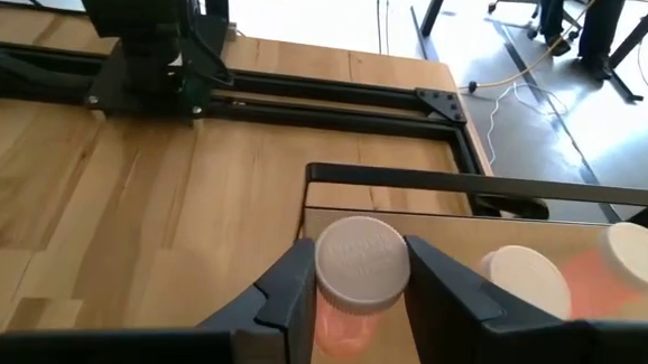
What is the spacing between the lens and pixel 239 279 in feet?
1.018

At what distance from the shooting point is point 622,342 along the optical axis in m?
0.035

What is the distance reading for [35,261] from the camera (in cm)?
29.2

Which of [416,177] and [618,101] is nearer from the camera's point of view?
[416,177]

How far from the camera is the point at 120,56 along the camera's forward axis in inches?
16.84

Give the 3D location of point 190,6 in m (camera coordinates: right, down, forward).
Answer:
(-0.133, -0.175, 0.362)

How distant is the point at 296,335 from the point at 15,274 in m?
0.326

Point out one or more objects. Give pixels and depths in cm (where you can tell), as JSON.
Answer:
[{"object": "shelf", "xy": [410, 230]}, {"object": "red-orange bottle", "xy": [355, 276], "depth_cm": 9.2}]

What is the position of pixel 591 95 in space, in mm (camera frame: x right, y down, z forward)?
(1685, -544, 2260)

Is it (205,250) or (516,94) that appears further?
(516,94)

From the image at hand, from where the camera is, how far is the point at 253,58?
0.509 metres

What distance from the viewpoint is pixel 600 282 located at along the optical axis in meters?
0.138

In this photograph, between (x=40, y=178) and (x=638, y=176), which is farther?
(x=638, y=176)

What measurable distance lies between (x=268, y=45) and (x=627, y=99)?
8.864 ft

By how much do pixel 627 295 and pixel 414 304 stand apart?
0.101 meters

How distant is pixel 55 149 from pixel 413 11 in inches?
104.82

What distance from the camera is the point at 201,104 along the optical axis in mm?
403

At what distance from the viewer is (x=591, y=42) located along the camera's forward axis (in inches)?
94.50
